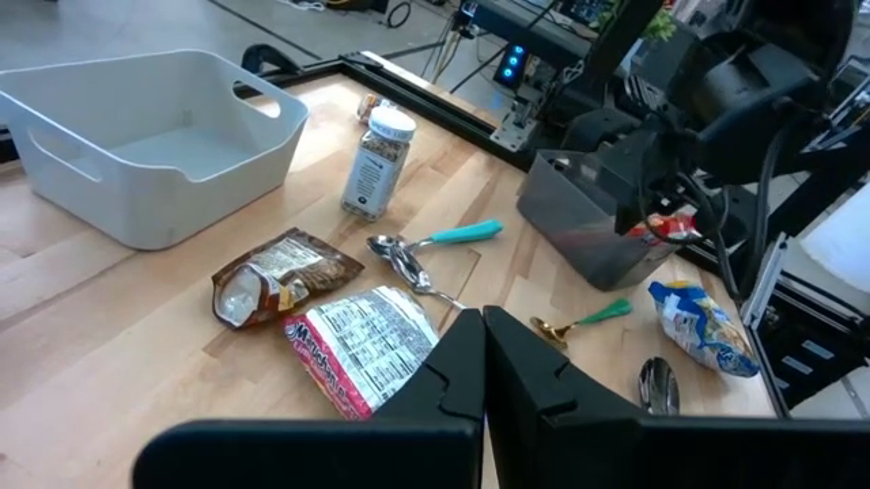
The real-world width of the small bottle is close to 2 inches.
Depth-wise, of the brown packet at x=294, y=269 and the small bottle, the nearer is the brown packet.
From one end to the other, the small bottle is roughly 4 inches.
